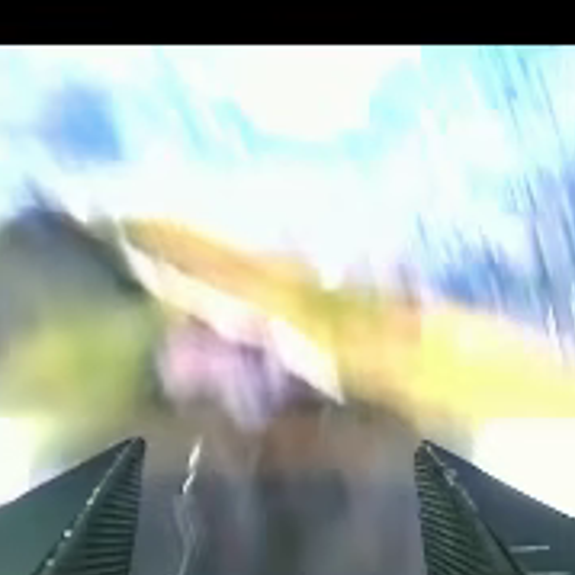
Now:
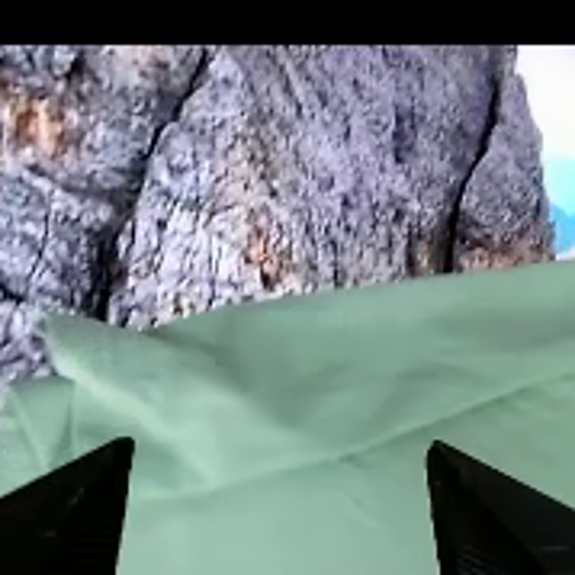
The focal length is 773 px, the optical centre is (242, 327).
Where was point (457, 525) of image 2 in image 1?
on the gripper
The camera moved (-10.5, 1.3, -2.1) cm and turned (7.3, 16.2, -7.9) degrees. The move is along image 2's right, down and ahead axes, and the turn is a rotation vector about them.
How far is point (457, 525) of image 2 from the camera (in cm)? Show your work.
Same point in image 1: it moves with the camera, so can't triangulate
Depth ≈ 11.7 cm
